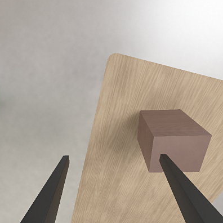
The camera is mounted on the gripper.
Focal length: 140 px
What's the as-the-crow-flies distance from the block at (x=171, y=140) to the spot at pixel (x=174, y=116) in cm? Around 5.8 centimetres.
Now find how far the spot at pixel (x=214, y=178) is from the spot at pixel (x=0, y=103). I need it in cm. I'd say 44.8 centimetres.
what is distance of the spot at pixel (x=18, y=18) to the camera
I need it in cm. About 19.0 centimetres.
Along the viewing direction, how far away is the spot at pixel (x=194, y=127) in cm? Roughly 19.4 centimetres.
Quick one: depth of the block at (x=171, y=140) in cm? I'd say 17.7 centimetres.
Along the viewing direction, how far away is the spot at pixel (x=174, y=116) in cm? I'd say 22.4 centimetres.
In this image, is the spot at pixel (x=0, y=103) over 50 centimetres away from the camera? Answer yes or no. No.
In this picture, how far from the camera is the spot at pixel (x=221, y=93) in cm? 24.3 centimetres, roughly.
